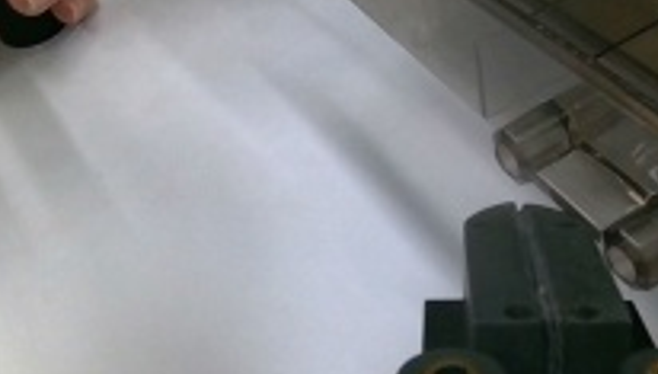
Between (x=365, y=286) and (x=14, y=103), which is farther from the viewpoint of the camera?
(x=14, y=103)

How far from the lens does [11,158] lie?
0.760 feet

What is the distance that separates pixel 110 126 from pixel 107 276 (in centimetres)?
6.0

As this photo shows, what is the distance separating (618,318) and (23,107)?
0.732 feet

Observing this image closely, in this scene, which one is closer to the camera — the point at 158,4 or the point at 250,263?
the point at 250,263

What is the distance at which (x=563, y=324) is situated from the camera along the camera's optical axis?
0.071 meters

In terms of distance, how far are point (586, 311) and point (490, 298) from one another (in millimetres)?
11

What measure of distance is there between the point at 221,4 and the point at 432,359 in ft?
0.694

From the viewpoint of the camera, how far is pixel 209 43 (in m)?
0.246

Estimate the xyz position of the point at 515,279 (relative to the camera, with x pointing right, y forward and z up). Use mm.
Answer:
(23, 82, -11)

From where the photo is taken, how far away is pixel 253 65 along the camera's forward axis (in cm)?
23.1

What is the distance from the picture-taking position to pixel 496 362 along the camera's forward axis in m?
0.070

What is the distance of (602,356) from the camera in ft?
0.233

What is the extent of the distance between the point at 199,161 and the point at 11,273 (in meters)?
0.055

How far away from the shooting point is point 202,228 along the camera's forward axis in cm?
18.8

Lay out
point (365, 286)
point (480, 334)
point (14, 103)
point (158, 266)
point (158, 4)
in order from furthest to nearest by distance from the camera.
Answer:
1. point (158, 4)
2. point (14, 103)
3. point (158, 266)
4. point (365, 286)
5. point (480, 334)

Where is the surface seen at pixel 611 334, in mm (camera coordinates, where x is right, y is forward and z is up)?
(31, 71, -16)

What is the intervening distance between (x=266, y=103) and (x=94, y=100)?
0.062 m

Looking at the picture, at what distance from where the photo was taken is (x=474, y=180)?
172 mm

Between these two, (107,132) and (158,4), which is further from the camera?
(158,4)

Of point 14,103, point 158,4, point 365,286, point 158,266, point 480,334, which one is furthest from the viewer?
point 158,4

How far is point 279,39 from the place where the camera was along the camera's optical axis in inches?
9.30

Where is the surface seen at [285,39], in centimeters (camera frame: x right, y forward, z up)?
(-1.3, 23.5, 4.8)
